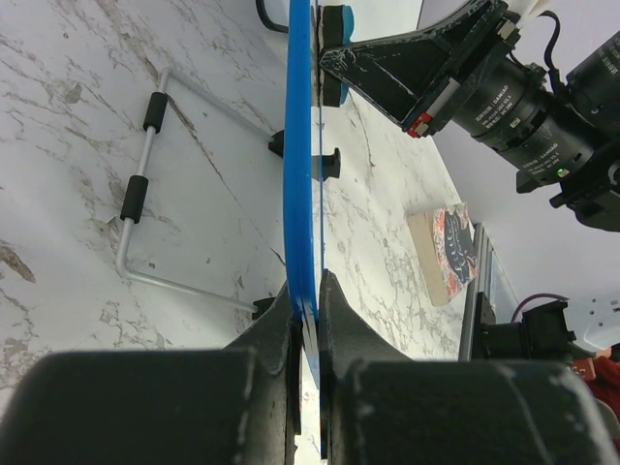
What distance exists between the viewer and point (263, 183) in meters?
0.314

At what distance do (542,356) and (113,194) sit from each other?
0.590 meters

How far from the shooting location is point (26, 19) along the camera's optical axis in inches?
7.83

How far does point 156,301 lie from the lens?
216mm

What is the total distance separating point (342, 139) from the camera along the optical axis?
439mm

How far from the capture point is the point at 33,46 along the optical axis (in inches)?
7.81

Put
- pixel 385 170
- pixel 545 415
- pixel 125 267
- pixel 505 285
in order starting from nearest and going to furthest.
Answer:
pixel 545 415, pixel 125 267, pixel 385 170, pixel 505 285

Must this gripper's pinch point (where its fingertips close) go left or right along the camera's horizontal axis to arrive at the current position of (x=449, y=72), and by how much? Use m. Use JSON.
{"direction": "right", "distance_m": 0.096}

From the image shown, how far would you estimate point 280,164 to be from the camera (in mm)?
338

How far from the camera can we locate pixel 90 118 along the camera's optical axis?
21.2 cm

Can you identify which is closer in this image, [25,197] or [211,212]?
[25,197]

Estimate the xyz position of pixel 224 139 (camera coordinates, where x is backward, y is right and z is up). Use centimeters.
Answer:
(-29.1, -7.0, 7.3)

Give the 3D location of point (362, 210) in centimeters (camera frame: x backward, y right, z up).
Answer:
(-43.5, 5.4, 2.7)

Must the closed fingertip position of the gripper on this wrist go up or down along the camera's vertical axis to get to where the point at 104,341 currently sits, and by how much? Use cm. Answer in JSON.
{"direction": "down", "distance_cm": 3.5}

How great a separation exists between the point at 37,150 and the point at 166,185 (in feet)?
0.230

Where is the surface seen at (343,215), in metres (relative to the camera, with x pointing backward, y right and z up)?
(-0.399, 0.029, 0.020)

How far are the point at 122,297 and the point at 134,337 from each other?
0.022 m

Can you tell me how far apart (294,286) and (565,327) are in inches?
22.76

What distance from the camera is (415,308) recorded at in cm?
47.7

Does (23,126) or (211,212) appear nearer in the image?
(23,126)

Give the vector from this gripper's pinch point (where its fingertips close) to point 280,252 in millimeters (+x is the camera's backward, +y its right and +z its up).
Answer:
(-160, -27, 4)

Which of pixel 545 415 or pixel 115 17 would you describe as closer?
pixel 545 415

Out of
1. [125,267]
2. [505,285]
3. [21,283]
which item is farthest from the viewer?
[505,285]

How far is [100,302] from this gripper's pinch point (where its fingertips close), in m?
0.118

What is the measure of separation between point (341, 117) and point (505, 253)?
24.59 inches

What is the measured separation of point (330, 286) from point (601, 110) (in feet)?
0.804

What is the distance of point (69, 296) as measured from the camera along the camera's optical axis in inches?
7.17
